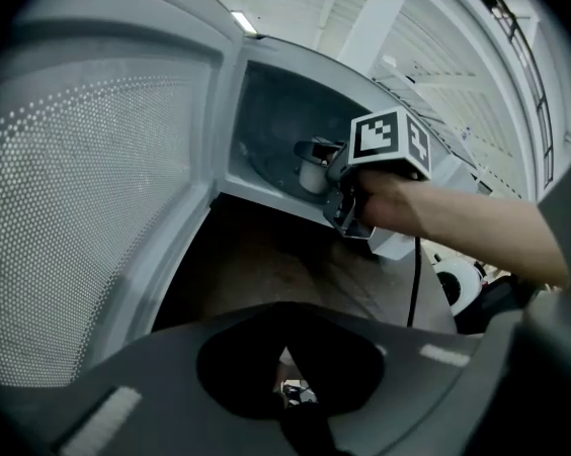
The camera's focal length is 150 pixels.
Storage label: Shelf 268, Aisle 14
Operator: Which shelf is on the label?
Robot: Shelf 268
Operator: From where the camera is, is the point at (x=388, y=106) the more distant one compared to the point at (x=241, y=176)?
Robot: No.
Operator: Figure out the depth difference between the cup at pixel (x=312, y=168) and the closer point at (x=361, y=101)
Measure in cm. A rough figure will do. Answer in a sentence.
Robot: The cup at pixel (x=312, y=168) is more remote from the camera than the point at (x=361, y=101) by 11 cm.
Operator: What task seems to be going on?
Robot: Placing or removing a cup in a microwave
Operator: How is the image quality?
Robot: The image is somewhat soft, with strong wide-angle distortion and dark corners.
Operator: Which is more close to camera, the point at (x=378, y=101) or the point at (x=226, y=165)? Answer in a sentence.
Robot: Looking at the point at (x=378, y=101) and the point at (x=226, y=165), what sits nearer the lens is the point at (x=378, y=101).
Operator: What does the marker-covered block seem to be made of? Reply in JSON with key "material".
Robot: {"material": "plastic"}
